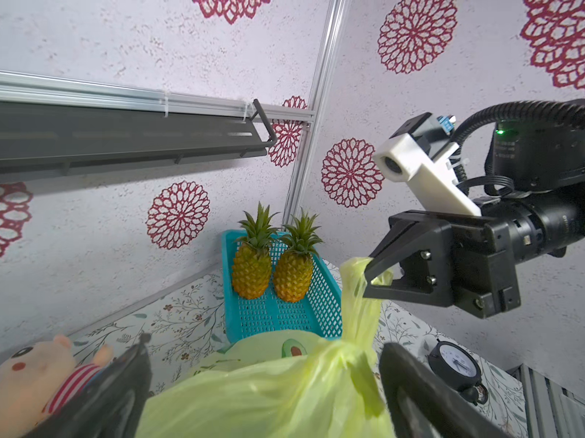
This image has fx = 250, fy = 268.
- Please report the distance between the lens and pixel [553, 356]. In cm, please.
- 62.0 cm
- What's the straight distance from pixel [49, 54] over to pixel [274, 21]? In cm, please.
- 44.3 cm
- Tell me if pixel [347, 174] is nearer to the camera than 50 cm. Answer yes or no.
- no
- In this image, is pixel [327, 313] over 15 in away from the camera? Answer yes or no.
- yes
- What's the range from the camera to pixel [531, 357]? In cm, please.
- 64.3 cm
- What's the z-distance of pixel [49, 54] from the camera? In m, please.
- 0.285 m
